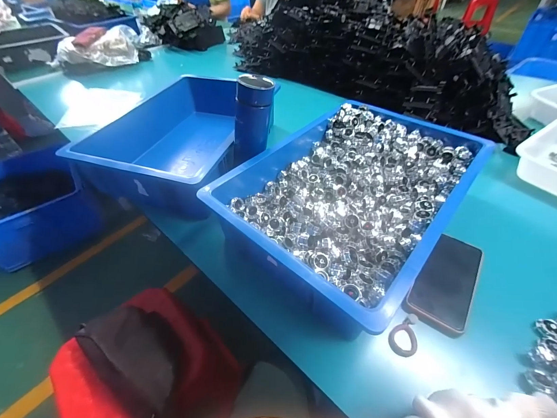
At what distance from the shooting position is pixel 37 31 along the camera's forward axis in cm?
167.2

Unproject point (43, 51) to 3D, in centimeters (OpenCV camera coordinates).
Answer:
(-125.7, -83.9, 136.9)

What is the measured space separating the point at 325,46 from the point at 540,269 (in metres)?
0.917

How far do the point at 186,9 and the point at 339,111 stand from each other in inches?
57.02

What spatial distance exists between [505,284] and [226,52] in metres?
1.724

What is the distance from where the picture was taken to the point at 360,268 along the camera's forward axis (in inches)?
13.66

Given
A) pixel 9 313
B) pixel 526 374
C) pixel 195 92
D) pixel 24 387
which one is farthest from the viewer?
pixel 9 313

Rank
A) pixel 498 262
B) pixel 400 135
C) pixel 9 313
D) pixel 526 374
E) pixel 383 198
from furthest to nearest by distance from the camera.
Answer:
1. pixel 9 313
2. pixel 498 262
3. pixel 400 135
4. pixel 383 198
5. pixel 526 374

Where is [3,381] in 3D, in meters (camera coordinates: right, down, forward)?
(-1.113, 0.700, 1.039)

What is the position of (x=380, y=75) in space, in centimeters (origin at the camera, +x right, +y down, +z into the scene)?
(32.1, -41.7, 80.3)

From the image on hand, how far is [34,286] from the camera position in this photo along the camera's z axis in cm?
131.5

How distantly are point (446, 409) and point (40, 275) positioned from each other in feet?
6.534

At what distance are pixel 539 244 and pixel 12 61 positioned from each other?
226.1 cm

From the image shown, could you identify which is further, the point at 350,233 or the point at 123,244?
the point at 123,244

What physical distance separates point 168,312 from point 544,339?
2.321ft

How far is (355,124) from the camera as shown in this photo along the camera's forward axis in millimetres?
572

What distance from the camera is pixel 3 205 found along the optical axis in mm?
1476

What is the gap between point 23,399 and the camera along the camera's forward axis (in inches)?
40.07

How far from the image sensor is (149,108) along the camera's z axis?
0.731 m

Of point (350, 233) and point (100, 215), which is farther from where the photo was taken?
point (100, 215)

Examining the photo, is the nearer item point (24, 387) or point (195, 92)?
point (195, 92)

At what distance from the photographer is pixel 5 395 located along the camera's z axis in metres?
1.023

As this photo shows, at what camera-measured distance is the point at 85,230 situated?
4.924ft
